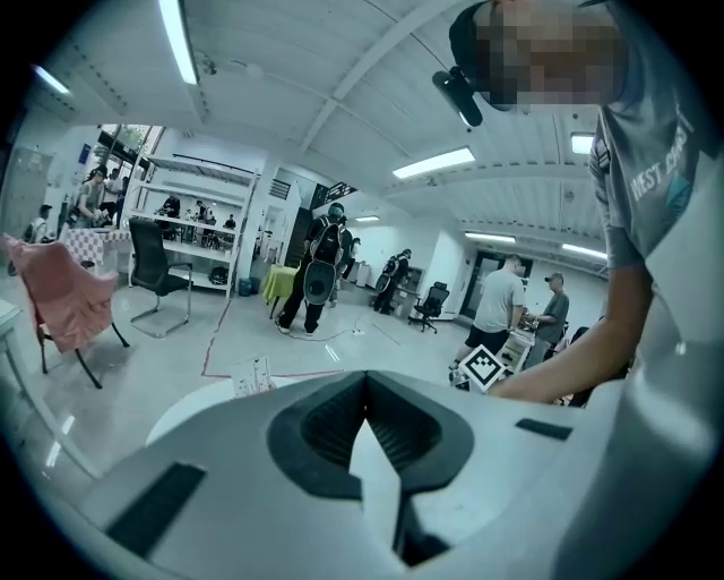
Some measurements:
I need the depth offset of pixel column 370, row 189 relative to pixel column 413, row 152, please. Around 1.31 m
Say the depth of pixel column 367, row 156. Around 2.49 m
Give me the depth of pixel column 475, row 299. Around 4.66 m
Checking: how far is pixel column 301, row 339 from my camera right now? Around 1.82 m
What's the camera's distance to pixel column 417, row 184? Around 2.72 m
